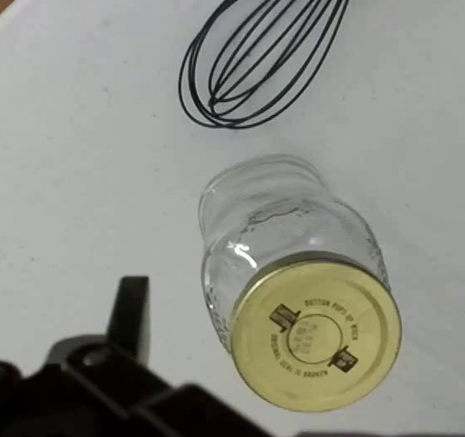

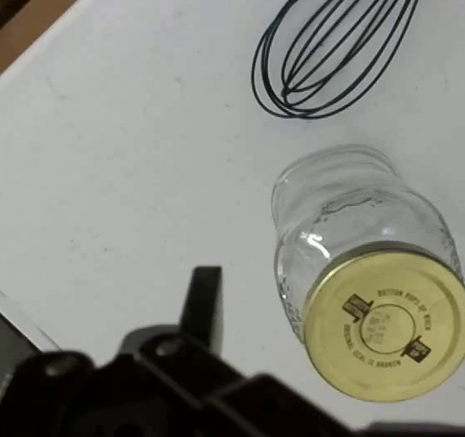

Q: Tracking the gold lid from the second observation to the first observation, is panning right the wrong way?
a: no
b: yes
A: b
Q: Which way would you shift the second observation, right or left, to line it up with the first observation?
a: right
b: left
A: b
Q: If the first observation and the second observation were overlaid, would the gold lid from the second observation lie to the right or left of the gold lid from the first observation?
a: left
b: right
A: b
